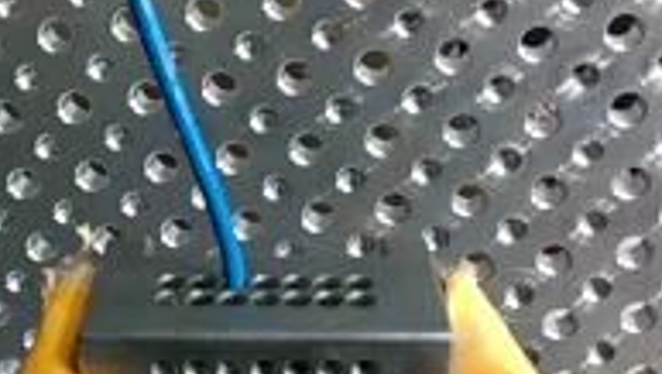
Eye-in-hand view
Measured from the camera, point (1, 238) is 29 cm away.
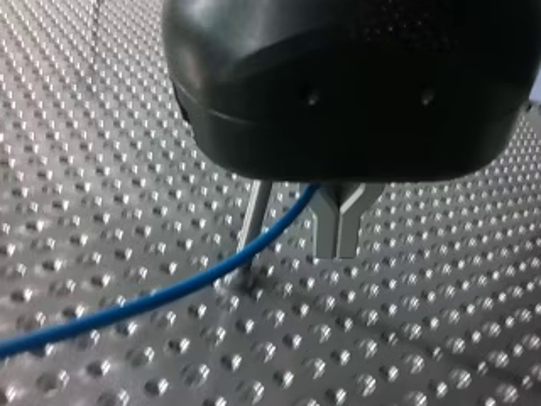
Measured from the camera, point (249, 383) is 18 cm away.
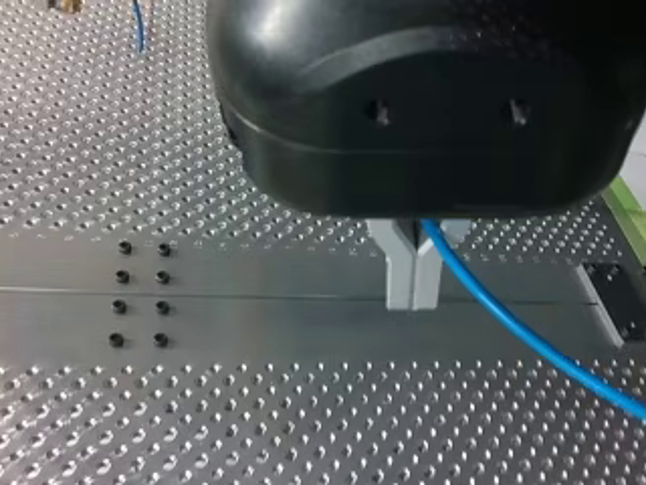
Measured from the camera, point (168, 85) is 68 cm away.
